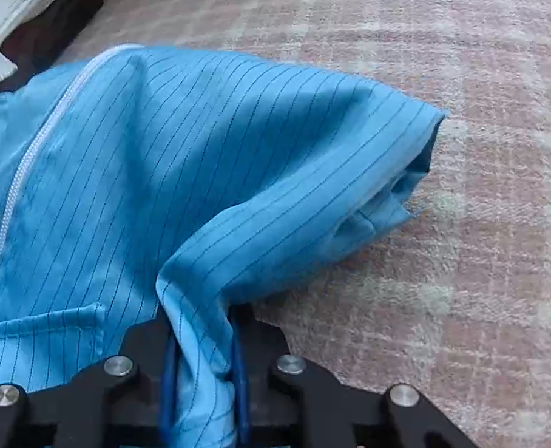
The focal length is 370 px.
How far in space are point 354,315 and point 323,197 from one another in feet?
0.204

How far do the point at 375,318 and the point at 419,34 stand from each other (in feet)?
0.558

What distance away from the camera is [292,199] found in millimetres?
97

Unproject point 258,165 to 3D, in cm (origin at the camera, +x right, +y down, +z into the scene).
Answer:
(-0.5, -1.8, 11.3)

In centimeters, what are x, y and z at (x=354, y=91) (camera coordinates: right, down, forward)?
(2.5, -4.0, 10.9)

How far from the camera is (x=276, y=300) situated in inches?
5.90

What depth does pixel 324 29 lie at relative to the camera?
22.5 cm

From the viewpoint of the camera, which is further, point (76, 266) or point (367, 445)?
point (76, 266)

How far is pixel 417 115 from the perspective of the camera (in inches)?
4.17

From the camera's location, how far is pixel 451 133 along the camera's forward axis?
0.163 metres

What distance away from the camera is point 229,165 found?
11.3 centimetres

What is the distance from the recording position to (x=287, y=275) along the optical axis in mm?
99

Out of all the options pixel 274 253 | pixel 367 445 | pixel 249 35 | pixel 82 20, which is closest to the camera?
pixel 367 445

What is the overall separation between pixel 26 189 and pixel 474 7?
278 mm

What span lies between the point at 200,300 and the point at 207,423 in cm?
3.2

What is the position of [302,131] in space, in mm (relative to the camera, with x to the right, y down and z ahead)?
(9, -28, 111)

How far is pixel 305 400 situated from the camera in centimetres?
7.0

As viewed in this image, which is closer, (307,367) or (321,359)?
(307,367)

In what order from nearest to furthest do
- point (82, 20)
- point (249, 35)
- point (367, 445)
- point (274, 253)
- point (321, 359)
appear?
point (367, 445)
point (274, 253)
point (321, 359)
point (249, 35)
point (82, 20)

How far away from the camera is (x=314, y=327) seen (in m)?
0.141

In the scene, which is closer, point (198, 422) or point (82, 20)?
point (198, 422)

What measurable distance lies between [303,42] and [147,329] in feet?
0.665

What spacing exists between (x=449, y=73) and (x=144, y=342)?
0.639 ft
